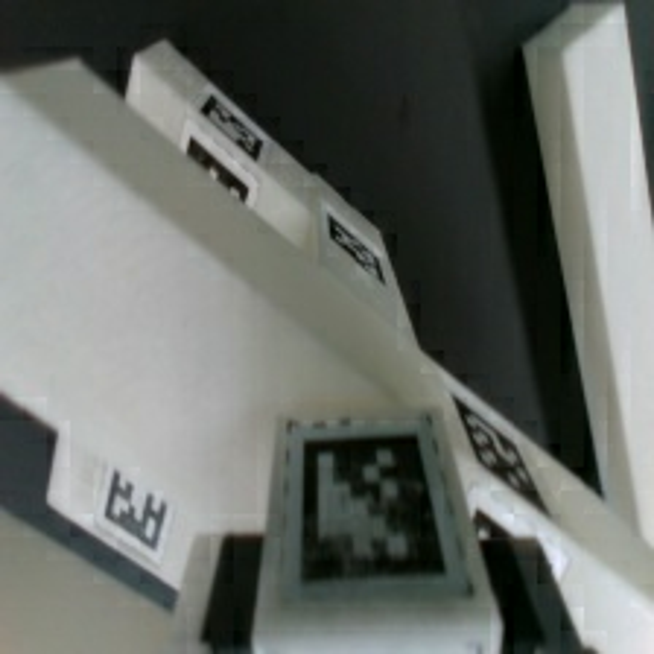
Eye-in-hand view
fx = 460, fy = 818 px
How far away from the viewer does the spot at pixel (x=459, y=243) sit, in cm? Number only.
19.0
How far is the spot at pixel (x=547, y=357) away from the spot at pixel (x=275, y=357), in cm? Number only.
15.6
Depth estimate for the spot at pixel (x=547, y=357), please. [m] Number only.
0.203
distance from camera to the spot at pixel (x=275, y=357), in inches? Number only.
3.4
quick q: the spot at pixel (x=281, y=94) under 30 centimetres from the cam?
Yes.
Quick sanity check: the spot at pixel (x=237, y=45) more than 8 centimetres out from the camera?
Yes.
